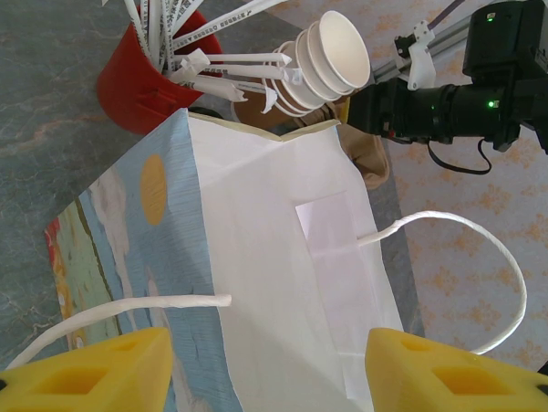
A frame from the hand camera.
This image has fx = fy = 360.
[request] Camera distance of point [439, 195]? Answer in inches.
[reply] 30.0 in.
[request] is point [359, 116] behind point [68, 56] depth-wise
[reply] Yes.
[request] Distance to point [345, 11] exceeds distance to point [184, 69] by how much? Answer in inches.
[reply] 16.0 in.
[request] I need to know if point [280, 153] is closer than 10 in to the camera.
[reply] Yes.
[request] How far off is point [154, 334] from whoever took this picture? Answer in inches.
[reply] 3.3 in.
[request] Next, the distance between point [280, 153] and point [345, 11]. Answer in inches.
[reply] 22.9 in.
